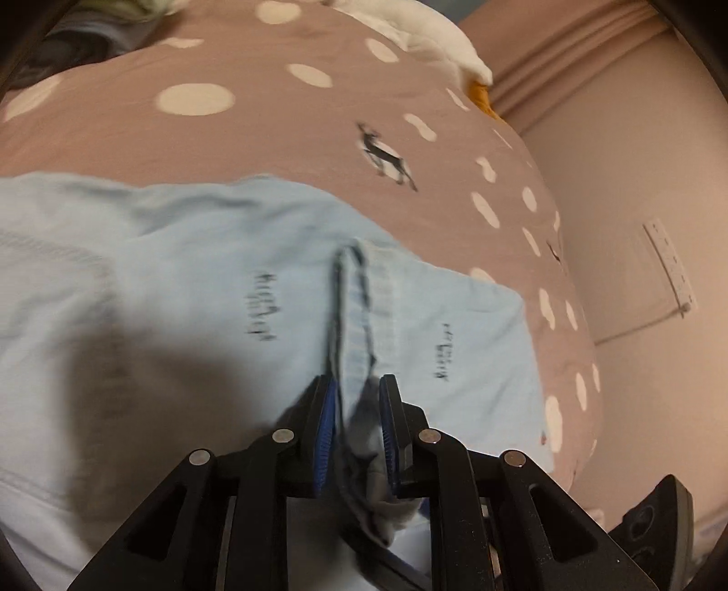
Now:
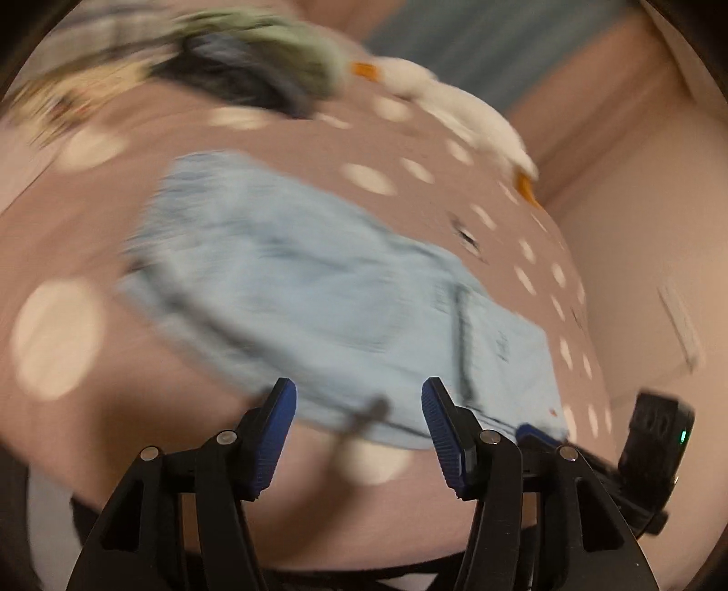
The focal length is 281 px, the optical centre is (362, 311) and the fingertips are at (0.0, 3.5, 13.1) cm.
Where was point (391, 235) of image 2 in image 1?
[144, 194]
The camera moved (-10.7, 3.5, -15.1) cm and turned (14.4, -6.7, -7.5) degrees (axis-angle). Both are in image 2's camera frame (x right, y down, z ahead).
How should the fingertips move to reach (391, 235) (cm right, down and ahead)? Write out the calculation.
Match in image 1: (144, 194)
Lens distortion: too large to triangulate
Depth: about 27.2 cm
Right of the camera: about 2.9 cm
Down from the camera: about -7.6 cm
From the fingertips = (right, down, depth) - fingertips = (2.9, -7.6, 27.2) - (0.0, 3.5, 13.1) = (2.9, -11.1, 14.1) cm
Would the fingertips close on that exact spot? no
